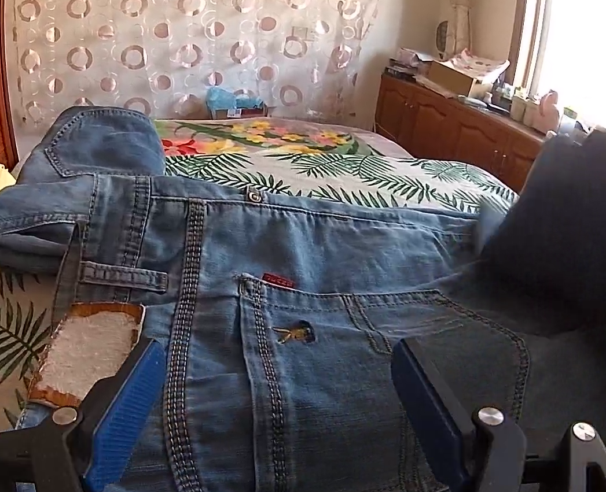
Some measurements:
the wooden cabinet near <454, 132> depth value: 164.5 cm
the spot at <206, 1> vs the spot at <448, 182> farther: the spot at <206, 1>
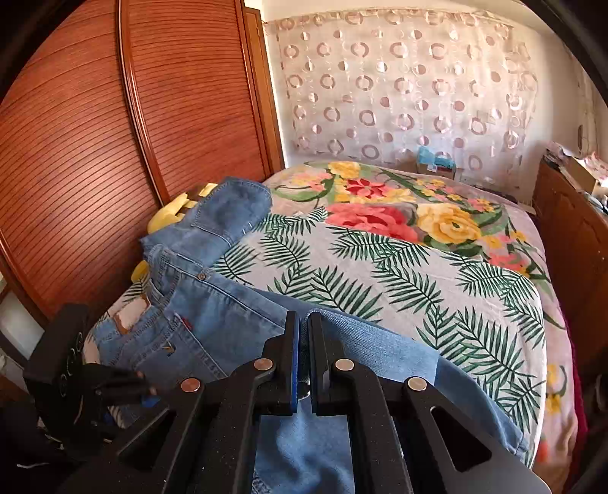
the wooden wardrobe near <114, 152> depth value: 55.6 cm
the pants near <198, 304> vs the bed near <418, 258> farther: the bed
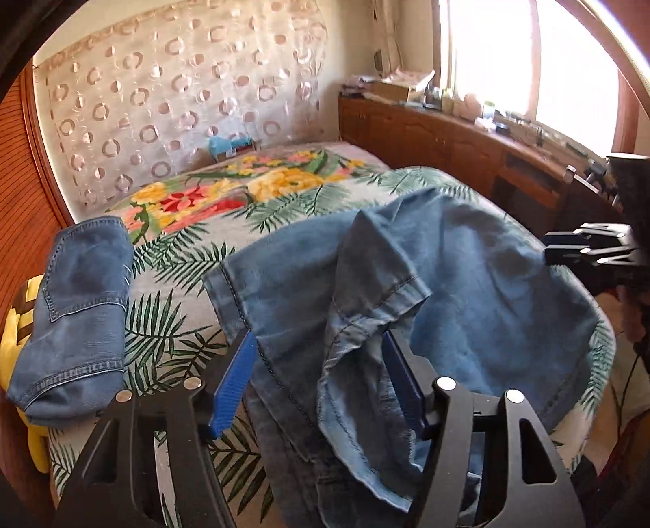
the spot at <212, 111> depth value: 140.7 cm
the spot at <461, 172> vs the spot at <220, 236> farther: the spot at <461, 172>
